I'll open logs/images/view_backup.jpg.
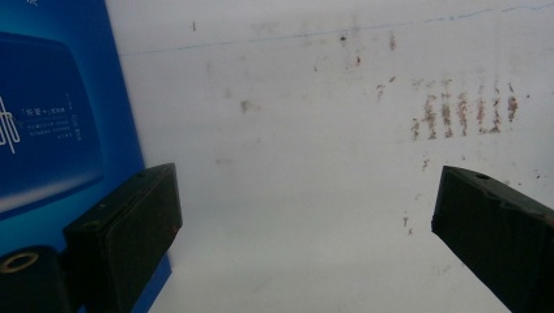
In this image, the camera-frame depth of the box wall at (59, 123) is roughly 122 mm.
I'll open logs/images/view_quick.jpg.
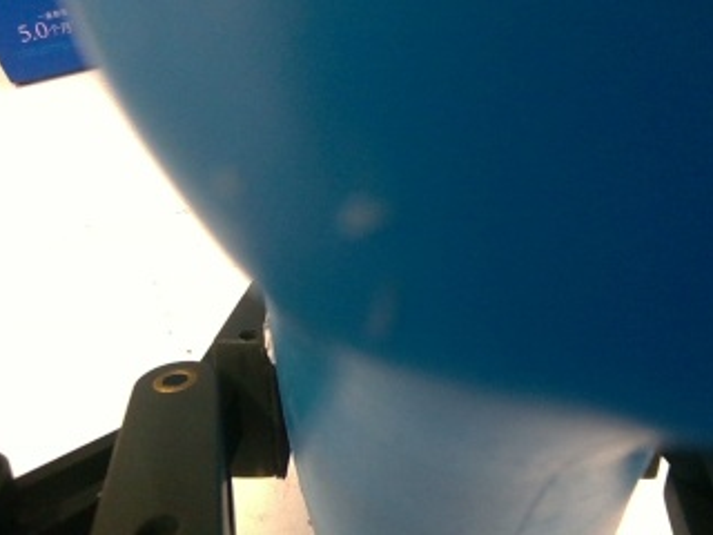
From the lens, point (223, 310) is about 198 mm away.
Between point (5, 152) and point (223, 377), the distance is 284 mm.
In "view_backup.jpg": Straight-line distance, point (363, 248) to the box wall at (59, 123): 205 mm.
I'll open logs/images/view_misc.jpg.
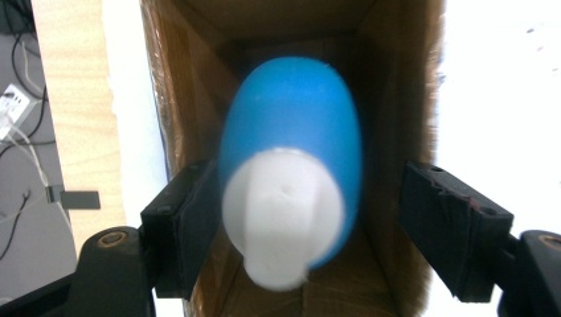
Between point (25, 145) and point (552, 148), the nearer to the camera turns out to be point (552, 148).
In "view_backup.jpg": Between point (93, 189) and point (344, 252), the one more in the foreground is point (93, 189).
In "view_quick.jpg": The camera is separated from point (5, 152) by 287 mm.
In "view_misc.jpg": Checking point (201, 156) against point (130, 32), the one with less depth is point (201, 156).
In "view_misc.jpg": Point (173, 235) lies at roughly 66 mm from the camera.
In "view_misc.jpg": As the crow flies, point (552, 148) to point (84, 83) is 439 mm.
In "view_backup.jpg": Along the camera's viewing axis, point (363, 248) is 215 mm out.
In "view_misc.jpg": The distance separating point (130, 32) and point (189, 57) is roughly 182 mm.
